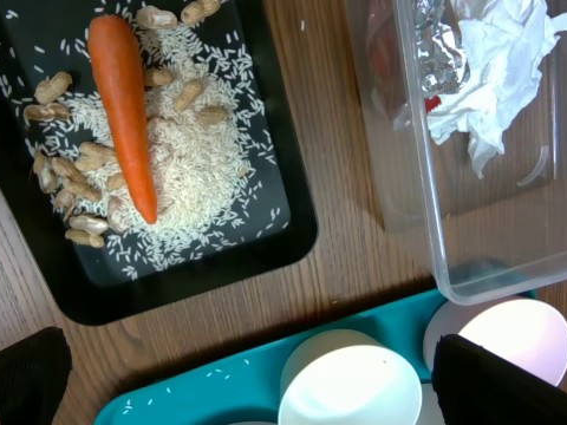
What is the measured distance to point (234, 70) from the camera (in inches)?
10.53

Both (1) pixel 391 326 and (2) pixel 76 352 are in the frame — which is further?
(1) pixel 391 326

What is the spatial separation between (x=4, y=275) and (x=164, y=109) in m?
0.176

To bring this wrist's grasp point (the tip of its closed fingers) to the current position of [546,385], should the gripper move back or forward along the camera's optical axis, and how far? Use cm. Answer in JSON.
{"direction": "back", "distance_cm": 2.3}

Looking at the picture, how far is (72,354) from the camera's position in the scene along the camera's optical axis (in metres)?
0.300

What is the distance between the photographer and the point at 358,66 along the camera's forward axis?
28.3 centimetres

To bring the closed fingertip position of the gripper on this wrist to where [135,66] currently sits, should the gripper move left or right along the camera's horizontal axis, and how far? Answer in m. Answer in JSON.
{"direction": "left", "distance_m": 0.084}

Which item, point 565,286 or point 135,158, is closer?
point 135,158

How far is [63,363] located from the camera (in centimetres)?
9.0

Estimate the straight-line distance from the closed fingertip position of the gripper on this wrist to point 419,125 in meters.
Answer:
0.161

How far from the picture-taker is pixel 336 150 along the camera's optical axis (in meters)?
0.303

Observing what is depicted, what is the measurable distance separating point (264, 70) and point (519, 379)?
0.782 ft

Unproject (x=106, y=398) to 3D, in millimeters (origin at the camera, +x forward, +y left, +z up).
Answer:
(317, 152, -160)

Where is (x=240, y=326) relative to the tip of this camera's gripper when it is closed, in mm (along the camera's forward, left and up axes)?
(231, 29, -63)

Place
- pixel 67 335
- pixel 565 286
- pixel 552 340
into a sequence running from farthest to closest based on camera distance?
pixel 565 286 > pixel 552 340 > pixel 67 335

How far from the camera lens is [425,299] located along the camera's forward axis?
0.350 meters

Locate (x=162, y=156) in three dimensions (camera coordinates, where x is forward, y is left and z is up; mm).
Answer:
(262, 85, 39)

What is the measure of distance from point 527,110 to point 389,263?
0.169 metres

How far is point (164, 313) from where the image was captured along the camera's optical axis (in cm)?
30.8

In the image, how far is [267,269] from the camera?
0.928 ft

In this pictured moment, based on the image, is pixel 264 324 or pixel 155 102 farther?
pixel 264 324

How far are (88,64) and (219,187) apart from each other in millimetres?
121

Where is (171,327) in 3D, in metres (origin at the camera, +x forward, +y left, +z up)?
(0.312, 0.093, -0.096)

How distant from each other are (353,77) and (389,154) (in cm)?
6.4

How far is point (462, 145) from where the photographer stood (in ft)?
1.062

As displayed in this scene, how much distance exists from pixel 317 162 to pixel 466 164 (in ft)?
0.420

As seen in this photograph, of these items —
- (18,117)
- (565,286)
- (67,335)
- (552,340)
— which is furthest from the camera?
(565,286)
